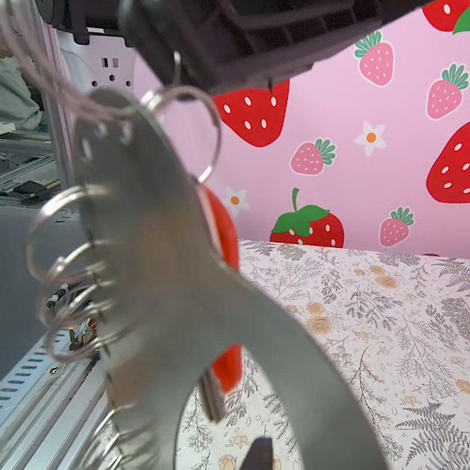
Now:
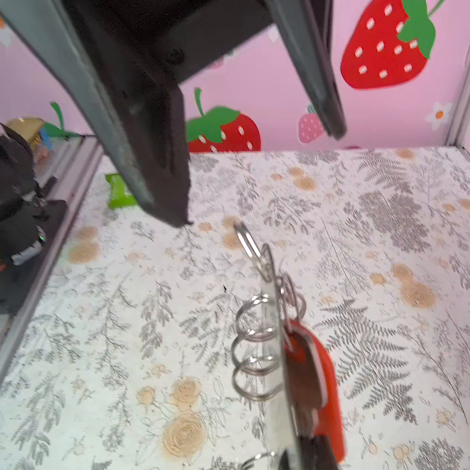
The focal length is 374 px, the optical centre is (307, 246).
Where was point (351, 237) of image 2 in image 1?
[434, 340]
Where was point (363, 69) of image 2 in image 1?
[448, 185]
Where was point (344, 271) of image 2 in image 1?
[428, 372]
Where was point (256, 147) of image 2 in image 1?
[339, 244]
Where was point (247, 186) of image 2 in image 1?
[332, 277]
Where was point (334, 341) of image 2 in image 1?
[419, 445]
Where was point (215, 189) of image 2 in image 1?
[302, 276]
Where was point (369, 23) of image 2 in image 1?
[457, 146]
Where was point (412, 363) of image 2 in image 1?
out of view
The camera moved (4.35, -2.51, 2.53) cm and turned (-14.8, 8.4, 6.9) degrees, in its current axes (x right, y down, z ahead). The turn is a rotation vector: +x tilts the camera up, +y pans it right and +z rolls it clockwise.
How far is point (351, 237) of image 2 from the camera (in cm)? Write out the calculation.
In image 1: (434, 340)
Lens distortion: small, but non-square pixels can throw off triangulation
Estimated depth ~ 56.5 cm
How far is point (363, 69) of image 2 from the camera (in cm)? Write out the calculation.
In image 1: (448, 185)
Lens distortion: small, but non-square pixels can throw off triangulation
Estimated depth ~ 73.3 cm
